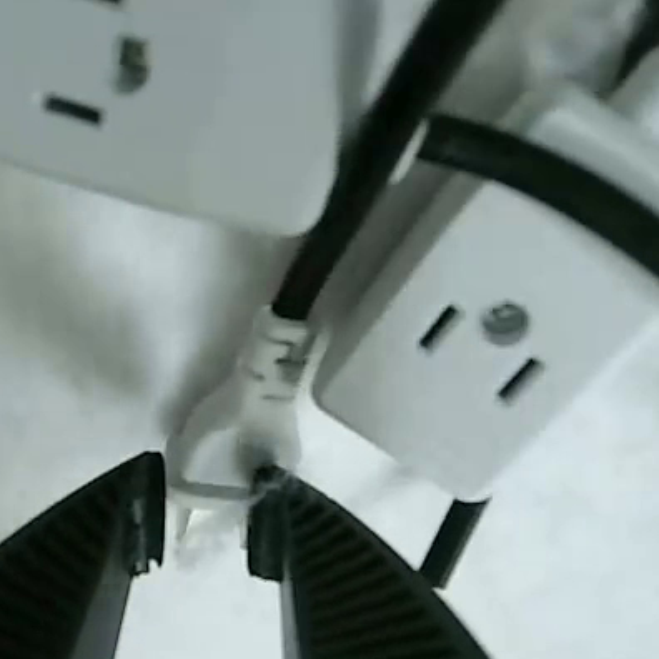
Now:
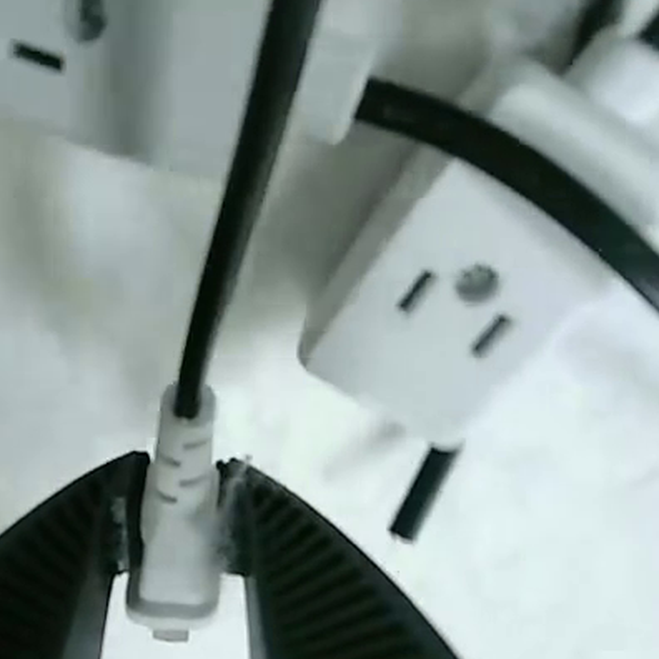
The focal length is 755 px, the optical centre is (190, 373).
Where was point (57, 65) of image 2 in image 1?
[94, 118]
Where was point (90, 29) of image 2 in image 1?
[131, 79]
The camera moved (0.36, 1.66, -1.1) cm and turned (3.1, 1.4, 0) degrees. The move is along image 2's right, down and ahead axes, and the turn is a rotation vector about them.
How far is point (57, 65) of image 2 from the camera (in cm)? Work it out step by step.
Same point in image 1: (94, 118)
Lens distortion: small
With the camera's turn undone = (94, 118) rotated by (-3.1, -1.4, 0) degrees = (77, 162)
Disparity in y = 162 - 65 = 97 px
Pixels from centre = 162 - 373 = -211 px
Depth = (focal length * move down - pixels from centre * move ahead) / disparity = (755 * 1.66 - (-211) * (-1.1)) / 97 = (1253.3 - 232.1) / 97 = 1021.2 / 97 = 10.5 cm
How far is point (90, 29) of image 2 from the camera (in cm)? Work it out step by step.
Same point in image 1: (131, 79)
Lens distortion: small
With the camera's turn undone = (131, 79) rotated by (-3.1, -1.4, 0) degrees = (114, 125)
Disparity in y = 125 - 29 = 96 px
Pixels from centre = 125 - 373 = -248 px
Depth = (focal length * move down - pixels from centre * move ahead) / disparity = (755 * 1.66 - (-248) * (-1.1)) / 96 = (1253.3 - 272.8) / 96 = 980.5 / 96 = 10.2 cm
